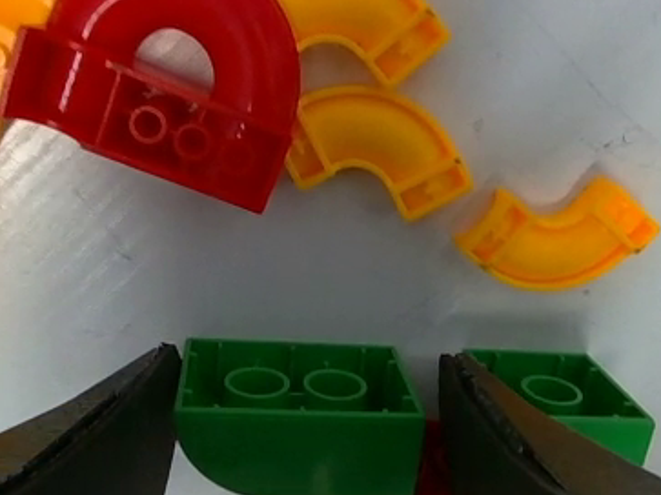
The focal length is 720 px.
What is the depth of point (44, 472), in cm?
8.3
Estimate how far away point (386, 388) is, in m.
0.148
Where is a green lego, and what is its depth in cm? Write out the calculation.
Location: (279, 421)
Edge pixels: (175, 415), (422, 426)
Span in pixels = √((422 - 175)² + (426 - 415)²) = 247 px
True span ≈ 4.4 cm
Depth = focal length × true span / span in pixels = 720 × 4.4 / 247 = 12.8 cm
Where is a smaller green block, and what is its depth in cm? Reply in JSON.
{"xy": [567, 386], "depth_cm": 15.4}
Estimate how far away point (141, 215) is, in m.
0.146
